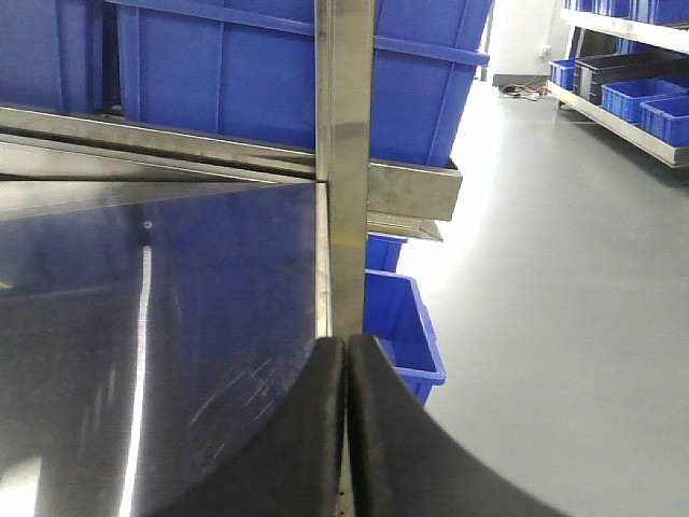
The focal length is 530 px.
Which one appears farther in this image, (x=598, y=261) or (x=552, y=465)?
(x=598, y=261)

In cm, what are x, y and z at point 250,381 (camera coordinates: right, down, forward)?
(-5.9, 8.9, 33.6)

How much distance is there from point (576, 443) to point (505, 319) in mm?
512

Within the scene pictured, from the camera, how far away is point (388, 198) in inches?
28.66

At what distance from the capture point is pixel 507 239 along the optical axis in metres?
2.286

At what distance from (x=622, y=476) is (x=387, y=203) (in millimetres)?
964

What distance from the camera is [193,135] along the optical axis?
0.678 metres

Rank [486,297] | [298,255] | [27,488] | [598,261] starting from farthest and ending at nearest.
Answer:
[598,261], [486,297], [298,255], [27,488]

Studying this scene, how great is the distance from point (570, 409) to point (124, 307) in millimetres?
1323

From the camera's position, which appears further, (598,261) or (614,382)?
(598,261)

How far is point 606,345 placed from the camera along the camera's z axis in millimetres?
1655

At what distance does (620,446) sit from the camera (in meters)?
1.307

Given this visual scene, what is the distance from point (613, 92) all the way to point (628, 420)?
2580 millimetres

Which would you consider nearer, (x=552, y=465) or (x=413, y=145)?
(x=413, y=145)

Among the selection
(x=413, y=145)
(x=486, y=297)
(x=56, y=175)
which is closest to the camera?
(x=56, y=175)

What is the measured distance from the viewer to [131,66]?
0.686m

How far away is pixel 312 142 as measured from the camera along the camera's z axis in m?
0.731

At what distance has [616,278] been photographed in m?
2.014

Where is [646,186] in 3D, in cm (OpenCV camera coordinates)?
(160.2, -28.3, 285.3)

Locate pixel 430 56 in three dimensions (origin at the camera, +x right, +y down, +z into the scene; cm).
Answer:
(10.8, -23.1, 67.4)

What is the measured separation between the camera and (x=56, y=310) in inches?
15.60

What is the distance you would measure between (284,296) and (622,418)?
1.300 metres

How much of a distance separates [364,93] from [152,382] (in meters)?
0.399
